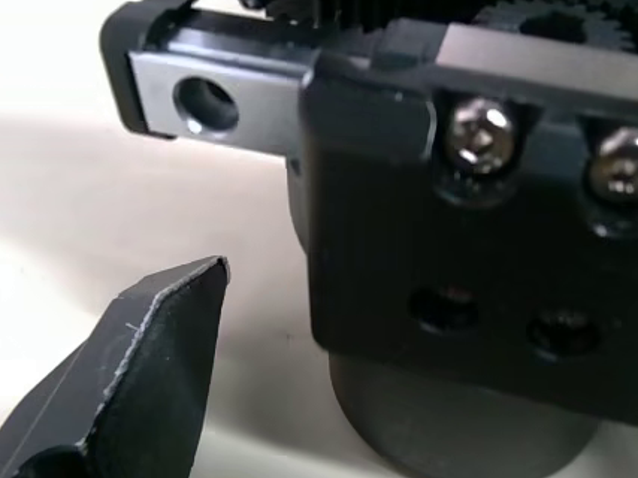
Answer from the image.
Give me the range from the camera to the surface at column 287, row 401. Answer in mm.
In this image, the depth of the surface at column 287, row 401 is roughly 97 millimetres.
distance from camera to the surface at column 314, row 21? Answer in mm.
The surface at column 314, row 21 sits 64 millimetres from the camera.
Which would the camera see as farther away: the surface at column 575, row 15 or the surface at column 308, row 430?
Ranking the surface at column 575, row 15 and the surface at column 308, row 430 by depth, the farther comes out as the surface at column 308, row 430.
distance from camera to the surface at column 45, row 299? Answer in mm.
Relative to the camera, the surface at column 45, row 299 sits at a depth of 112 millimetres.
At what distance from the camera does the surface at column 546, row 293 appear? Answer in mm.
The surface at column 546, row 293 lies at roughly 47 millimetres from the camera.
